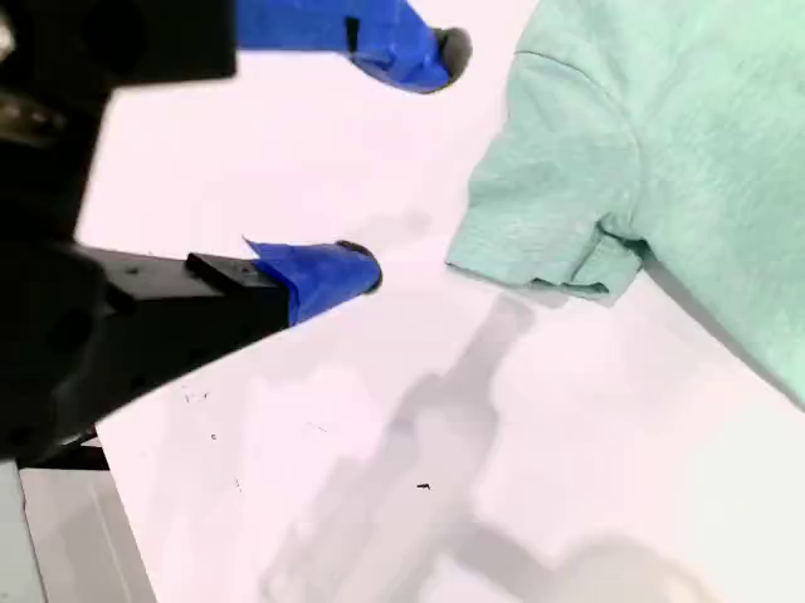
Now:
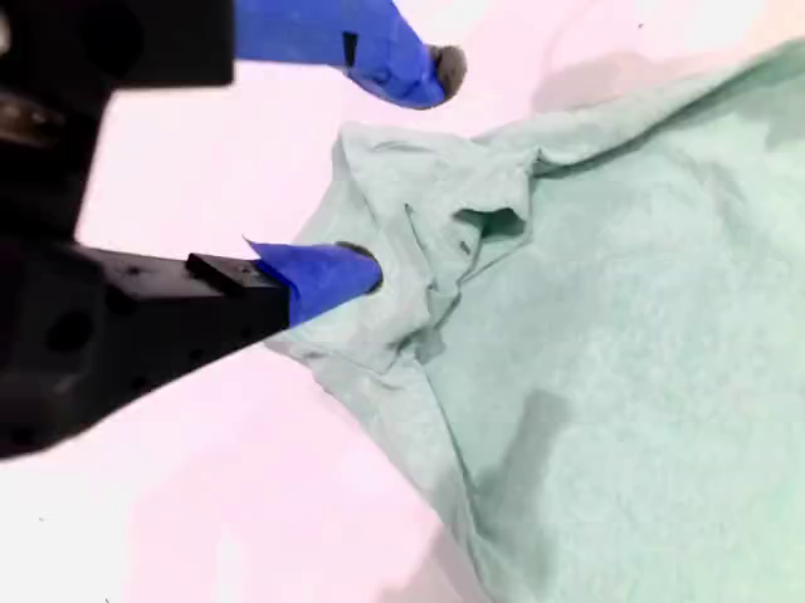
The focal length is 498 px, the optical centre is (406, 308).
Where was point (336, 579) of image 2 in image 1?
[425, 392]
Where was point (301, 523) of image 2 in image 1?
[394, 321]
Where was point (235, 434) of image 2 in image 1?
[331, 202]
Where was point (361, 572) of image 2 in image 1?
[462, 393]
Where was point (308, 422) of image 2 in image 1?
[435, 208]
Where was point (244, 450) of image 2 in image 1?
[339, 223]
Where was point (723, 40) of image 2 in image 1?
out of view
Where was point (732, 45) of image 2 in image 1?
out of view
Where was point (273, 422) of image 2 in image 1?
[386, 199]
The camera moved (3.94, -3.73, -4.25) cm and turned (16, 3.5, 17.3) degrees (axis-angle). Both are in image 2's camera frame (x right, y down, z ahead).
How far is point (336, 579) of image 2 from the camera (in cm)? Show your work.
Match in image 1: (425, 392)
Lens distortion: small
With the camera's turn undone = (425, 392) rotated by (-16, -3.5, -17.3) degrees = (444, 538)
Shift in x = 444 − 336 = 108 px
Pixels from centre = 444 − 406 = 38 px
Depth = (focal length × move right − pixels from centre × move ahead) ÷ shift = (498 × 3.94 − 38 × (-4.25)) ÷ 108 = (1962.12 − (-161.5)) ÷ 108 = 2123.62 ÷ 108 = 19.7 cm
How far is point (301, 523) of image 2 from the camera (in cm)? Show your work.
Match in image 1: (394, 321)
Lens distortion: small
With the camera's turn undone = (394, 321) rotated by (-16, -3.5, -17.3) degrees = (389, 471)
Shift in x = 389 − 301 = 88 px
Pixels from centre = 389 − 406 = -17 px
Depth = (focal length × move right − pixels from centre × move ahead) ÷ shift = (498 × 3.94 − (-17) × (-4.25)) ÷ 88 = (1962.12 − 72.25) ÷ 88 = 1889.87 ÷ 88 = 21.5 cm
